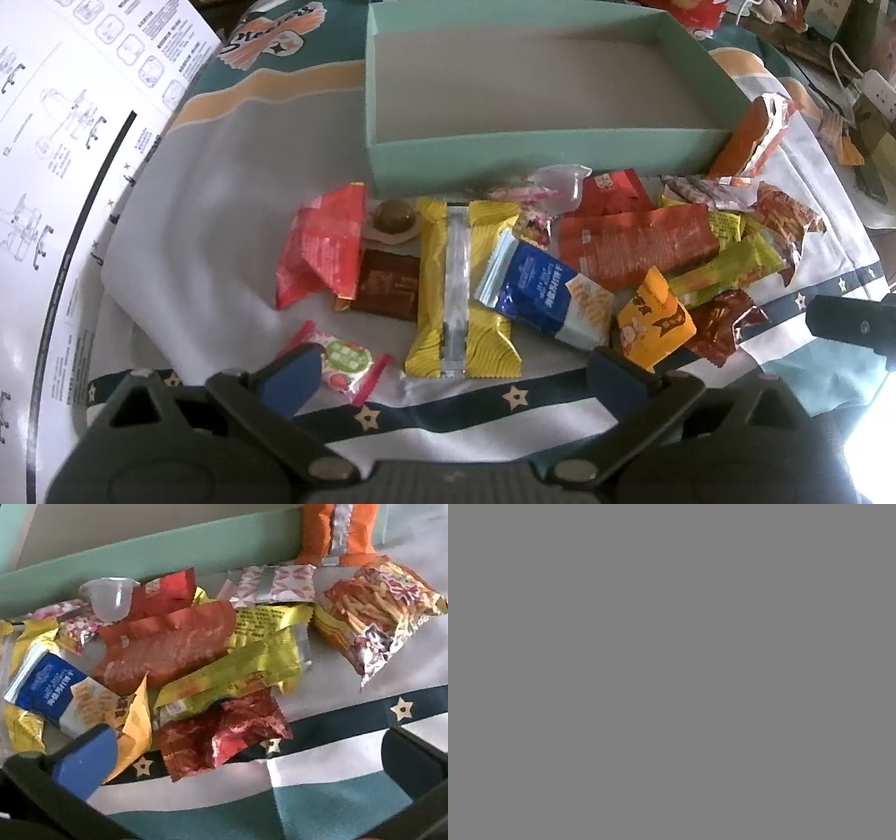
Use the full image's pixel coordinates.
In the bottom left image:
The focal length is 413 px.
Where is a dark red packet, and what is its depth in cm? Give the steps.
Pixel: (221, 730)
Opposite edges: (162, 756), (281, 710)
Size in the image = sqrt((281 - 162)^2 + (756 - 710)^2) = 128 px
Actual size: about 8.0 cm
Distance from the camera = focal length * actual size / size in the image = 413 * 8.0 / 128 = 25.8 cm
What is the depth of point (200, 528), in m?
0.307
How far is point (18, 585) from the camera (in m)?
0.330
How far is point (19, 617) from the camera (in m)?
0.363
